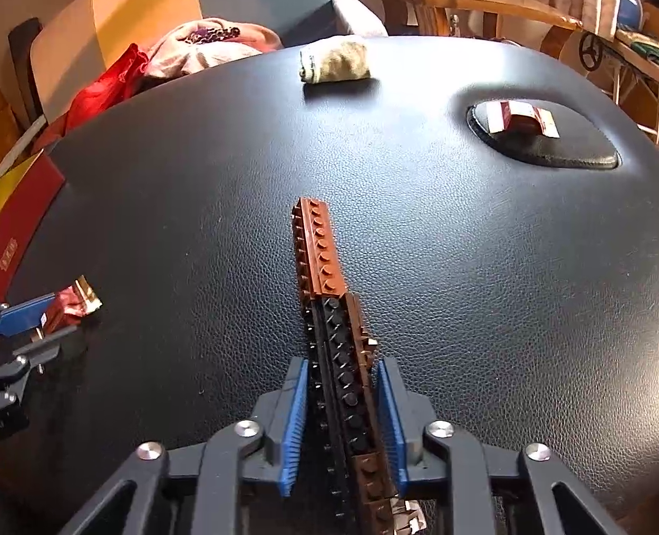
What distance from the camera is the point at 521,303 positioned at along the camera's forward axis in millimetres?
141

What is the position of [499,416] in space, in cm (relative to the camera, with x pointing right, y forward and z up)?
(7.2, 11.3, -6.3)

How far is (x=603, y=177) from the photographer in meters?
0.188

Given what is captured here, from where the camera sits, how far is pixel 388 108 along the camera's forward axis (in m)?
0.255

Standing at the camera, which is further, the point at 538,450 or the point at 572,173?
the point at 572,173

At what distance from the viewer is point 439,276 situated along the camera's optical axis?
0.157 metres

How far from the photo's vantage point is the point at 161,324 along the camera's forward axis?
162 mm

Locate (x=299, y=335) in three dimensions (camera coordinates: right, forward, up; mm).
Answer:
(-14, 149, -32)

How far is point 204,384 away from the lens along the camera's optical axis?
0.140 metres

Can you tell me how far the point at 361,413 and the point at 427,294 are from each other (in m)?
0.071

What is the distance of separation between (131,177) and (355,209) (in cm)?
22.2

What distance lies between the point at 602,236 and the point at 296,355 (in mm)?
205

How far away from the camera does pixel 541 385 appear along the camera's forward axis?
0.116 metres

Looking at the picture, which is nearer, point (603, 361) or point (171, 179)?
point (603, 361)

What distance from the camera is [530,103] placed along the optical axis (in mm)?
253

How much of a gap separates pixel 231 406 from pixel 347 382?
61mm
